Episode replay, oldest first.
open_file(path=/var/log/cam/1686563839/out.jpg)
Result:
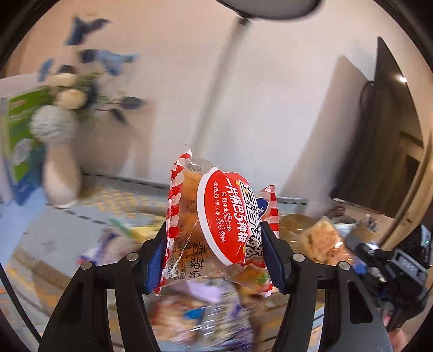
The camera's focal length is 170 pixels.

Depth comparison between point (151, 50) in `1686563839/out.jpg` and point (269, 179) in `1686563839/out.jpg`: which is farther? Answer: point (269, 179) in `1686563839/out.jpg`
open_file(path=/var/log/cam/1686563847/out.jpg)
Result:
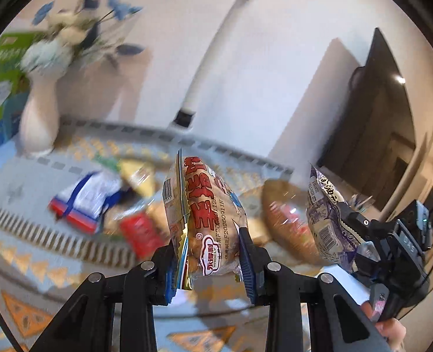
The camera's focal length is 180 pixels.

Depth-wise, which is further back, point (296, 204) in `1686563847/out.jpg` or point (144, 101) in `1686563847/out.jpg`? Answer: point (296, 204) in `1686563847/out.jpg`
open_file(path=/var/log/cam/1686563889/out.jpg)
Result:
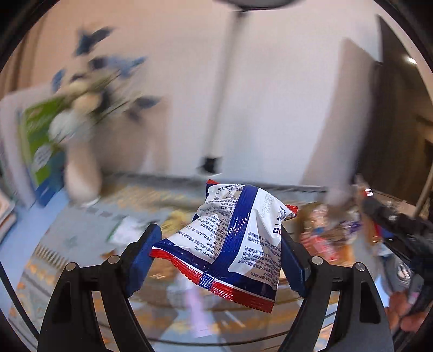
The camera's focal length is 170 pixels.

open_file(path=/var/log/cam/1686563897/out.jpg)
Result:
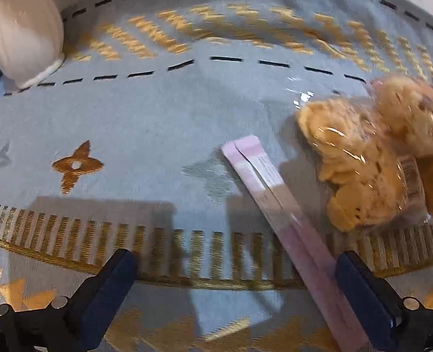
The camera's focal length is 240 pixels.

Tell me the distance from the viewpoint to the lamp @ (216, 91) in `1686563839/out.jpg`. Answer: roughly 22.4 cm
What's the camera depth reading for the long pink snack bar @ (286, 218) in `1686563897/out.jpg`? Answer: roughly 13.0 cm
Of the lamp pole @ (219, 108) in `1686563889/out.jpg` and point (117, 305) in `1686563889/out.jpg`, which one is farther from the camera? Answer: the lamp pole @ (219, 108) in `1686563889/out.jpg`
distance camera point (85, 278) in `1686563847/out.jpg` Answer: roughly 13.1 cm
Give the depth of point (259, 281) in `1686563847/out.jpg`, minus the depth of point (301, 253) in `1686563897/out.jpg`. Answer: -5.1 cm
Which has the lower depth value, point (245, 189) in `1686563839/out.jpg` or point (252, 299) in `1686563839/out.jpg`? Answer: point (245, 189) in `1686563839/out.jpg`
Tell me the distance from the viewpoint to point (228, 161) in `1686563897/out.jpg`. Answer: roughly 15.2 cm
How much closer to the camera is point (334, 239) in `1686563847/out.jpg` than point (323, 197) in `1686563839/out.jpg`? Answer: 34.6 cm
